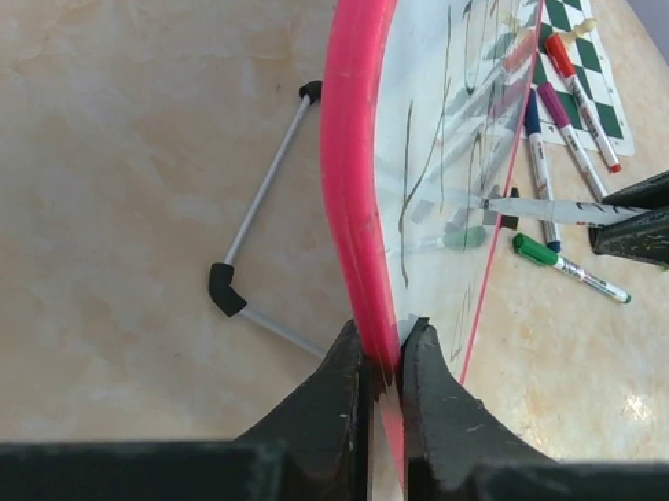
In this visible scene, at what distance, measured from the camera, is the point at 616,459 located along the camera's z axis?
1.379ft

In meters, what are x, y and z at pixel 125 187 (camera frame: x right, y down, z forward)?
(-0.094, -0.028, 0.277)

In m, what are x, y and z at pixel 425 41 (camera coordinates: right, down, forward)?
(0.018, -0.041, 0.115)

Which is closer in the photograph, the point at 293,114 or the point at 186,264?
the point at 186,264

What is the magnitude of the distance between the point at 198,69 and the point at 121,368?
0.160 metres

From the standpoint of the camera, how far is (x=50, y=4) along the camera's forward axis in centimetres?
28.5

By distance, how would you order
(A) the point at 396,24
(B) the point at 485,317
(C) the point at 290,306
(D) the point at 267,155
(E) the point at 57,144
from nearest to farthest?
1. (A) the point at 396,24
2. (E) the point at 57,144
3. (C) the point at 290,306
4. (D) the point at 267,155
5. (B) the point at 485,317

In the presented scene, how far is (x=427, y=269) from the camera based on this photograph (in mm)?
156

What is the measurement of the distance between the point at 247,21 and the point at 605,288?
0.340m

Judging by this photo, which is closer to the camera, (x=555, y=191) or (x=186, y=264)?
(x=186, y=264)

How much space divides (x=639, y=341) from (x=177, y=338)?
1.306 ft

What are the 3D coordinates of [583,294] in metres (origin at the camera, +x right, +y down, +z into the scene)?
(0.199, 0.035, 0.458)

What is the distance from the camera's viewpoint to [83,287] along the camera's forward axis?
253 millimetres

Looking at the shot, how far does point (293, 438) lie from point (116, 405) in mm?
188

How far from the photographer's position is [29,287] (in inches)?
9.55

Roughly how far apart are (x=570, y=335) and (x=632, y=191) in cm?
22.5

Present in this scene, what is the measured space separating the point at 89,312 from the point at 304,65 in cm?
19.5

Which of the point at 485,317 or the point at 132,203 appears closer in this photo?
the point at 132,203

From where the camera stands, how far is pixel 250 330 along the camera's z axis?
28.9cm

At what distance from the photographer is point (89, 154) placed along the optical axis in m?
0.273

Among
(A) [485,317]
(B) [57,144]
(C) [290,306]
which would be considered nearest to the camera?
(B) [57,144]

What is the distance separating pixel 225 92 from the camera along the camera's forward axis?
324mm

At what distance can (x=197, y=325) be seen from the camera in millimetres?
275
